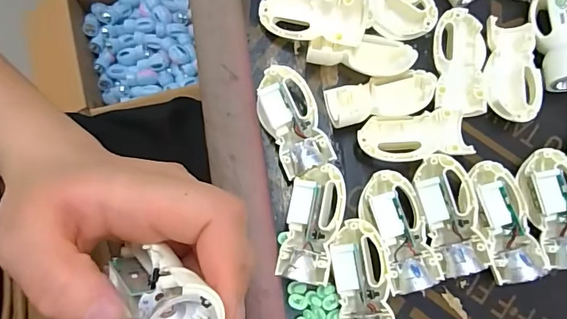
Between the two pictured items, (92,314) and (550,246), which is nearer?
(92,314)

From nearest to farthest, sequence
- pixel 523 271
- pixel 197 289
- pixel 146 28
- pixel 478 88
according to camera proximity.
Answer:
pixel 197 289, pixel 523 271, pixel 478 88, pixel 146 28

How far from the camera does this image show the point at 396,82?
0.271 meters

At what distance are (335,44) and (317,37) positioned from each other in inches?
0.48

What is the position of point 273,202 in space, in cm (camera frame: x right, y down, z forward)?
(-0.6, 2.6, 26.4)

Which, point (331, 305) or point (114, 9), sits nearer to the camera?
point (331, 305)

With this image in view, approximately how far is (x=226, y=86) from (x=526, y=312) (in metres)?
0.220

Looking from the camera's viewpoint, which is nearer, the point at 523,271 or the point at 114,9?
the point at 523,271

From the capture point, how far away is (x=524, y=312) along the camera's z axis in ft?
0.831

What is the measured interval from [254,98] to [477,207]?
0.143 m

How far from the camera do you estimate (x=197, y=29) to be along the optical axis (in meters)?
0.276

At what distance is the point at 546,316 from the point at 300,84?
0.196m

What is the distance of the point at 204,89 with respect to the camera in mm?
268

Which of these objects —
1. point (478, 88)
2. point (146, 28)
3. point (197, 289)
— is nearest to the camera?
point (197, 289)

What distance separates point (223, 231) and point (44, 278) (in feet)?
0.188

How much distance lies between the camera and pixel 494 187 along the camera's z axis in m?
0.244

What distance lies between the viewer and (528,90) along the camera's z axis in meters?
0.271

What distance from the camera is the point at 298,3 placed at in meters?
0.279

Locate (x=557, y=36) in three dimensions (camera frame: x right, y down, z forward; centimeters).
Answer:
(16.6, -7.4, 26.6)

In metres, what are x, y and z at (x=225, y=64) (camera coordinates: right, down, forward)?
(-0.036, -0.058, 0.269)

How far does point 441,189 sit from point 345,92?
0.081 meters

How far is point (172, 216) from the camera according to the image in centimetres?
14.9

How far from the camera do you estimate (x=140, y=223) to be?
15.2 centimetres
